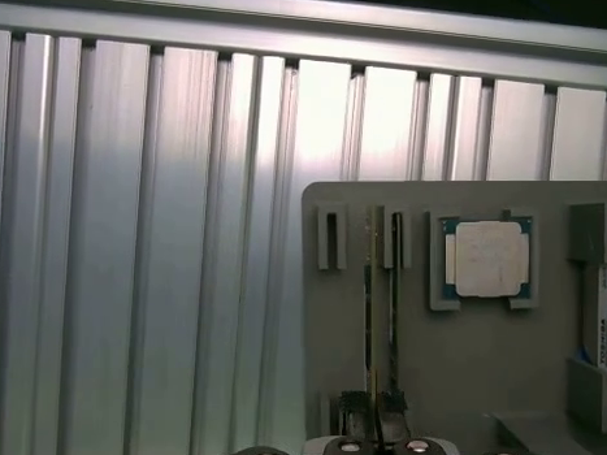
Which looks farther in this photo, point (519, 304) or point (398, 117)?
point (398, 117)

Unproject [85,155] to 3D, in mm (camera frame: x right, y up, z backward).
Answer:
(-129, 43, -314)

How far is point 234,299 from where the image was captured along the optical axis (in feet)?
1.017

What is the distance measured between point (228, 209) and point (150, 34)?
0.113 meters

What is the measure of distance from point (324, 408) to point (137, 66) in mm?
230

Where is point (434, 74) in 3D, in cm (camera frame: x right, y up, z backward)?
(8.0, 9.3, -30.9)

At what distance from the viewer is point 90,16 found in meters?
0.315

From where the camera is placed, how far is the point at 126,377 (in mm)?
311

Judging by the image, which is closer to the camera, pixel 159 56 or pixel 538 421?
pixel 538 421

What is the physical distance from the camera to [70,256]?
0.313m

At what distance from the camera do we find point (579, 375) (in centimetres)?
28.5

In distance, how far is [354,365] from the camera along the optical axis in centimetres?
29.9

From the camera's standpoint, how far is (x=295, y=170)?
310mm

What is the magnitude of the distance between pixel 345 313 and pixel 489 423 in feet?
0.365

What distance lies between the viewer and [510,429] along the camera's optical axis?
281 millimetres

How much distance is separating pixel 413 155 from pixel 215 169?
12.0 centimetres

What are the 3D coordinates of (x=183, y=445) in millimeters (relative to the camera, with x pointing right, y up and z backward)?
(-72, -132, -309)

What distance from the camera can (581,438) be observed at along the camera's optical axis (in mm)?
296

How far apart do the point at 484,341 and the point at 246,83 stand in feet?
0.689

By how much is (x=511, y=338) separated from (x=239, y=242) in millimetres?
174

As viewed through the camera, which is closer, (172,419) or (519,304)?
(519,304)
